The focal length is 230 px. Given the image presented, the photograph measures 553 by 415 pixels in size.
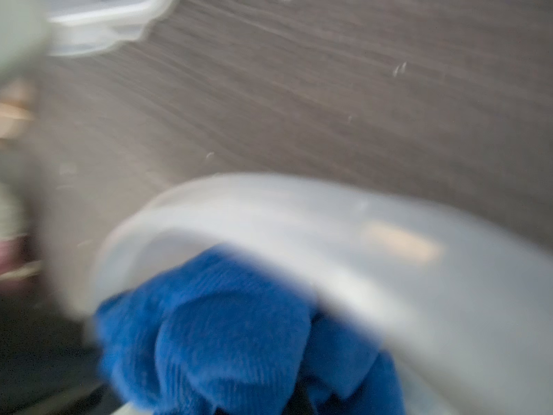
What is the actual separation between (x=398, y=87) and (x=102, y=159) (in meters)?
0.220

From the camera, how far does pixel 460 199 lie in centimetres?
10.2

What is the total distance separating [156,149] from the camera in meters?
0.170

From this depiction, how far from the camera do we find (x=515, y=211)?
0.312 feet

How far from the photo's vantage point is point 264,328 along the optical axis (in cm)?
6.7

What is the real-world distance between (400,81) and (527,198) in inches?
2.70

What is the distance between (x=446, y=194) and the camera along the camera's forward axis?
0.104m

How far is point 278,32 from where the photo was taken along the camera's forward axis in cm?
12.9

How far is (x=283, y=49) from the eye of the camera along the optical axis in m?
0.128

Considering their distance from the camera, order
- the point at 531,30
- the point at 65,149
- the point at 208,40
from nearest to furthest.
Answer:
1. the point at 531,30
2. the point at 208,40
3. the point at 65,149

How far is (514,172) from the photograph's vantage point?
0.095 meters

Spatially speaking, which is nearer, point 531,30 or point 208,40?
point 531,30

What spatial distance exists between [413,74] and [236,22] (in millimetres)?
103

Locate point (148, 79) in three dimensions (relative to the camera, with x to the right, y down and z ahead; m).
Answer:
(-0.093, -0.087, 0.169)

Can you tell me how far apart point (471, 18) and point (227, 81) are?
0.395ft

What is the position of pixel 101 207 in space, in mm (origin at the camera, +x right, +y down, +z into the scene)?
(-149, 0, 198)

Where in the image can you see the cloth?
[232,340]

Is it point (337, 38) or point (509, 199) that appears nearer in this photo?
point (509, 199)
